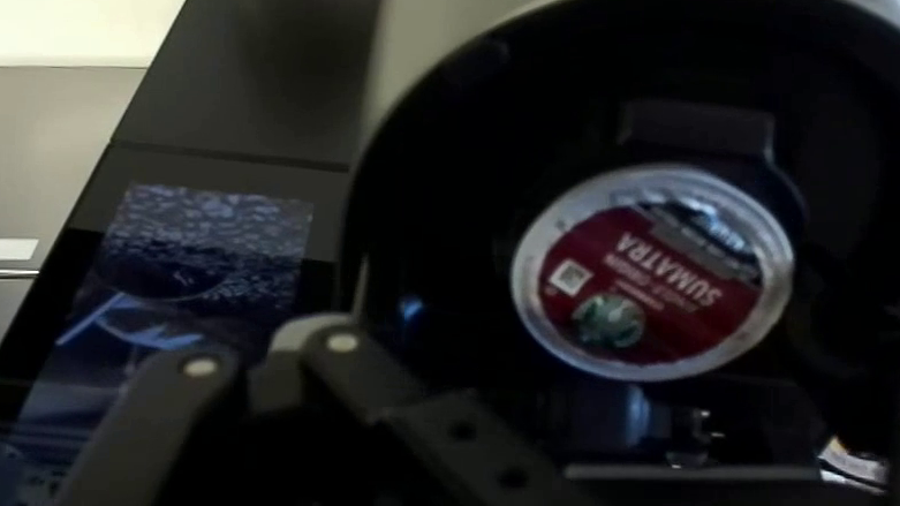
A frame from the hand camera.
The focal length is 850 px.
1. How wide do my fingers need to spread to hold the coffee pod?
Roughly 2.0 inches.
2. Tell me the distance from the viewpoint to the coffee pod.
6.0 inches.
